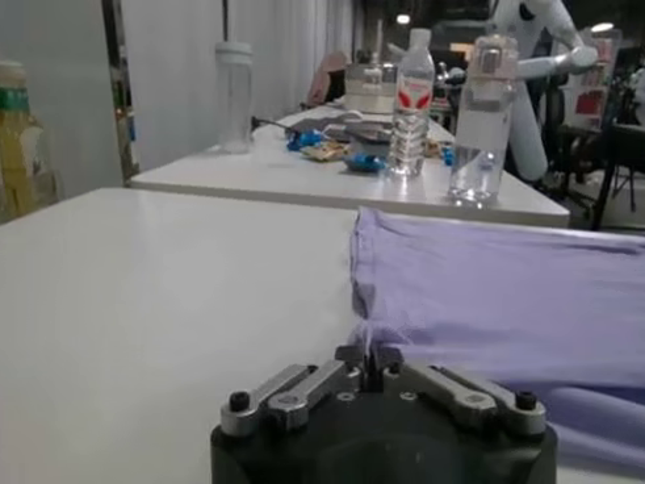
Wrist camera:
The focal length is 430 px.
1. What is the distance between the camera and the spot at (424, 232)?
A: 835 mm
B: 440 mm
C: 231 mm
B
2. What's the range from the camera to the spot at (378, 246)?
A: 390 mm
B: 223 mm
A
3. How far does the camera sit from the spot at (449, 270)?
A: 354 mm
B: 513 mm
A
